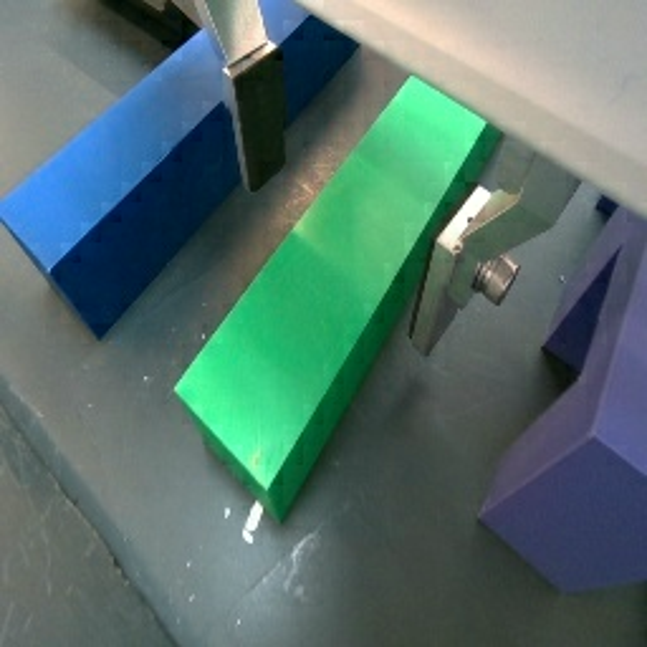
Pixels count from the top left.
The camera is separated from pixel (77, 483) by 14.2 cm.
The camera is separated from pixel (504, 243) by 10.1 cm.
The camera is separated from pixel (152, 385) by 15.6 cm.
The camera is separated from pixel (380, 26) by 7.3 cm.
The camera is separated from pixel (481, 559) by 13.1 cm.
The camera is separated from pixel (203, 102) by 16.7 cm.
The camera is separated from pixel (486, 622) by 12.3 cm.
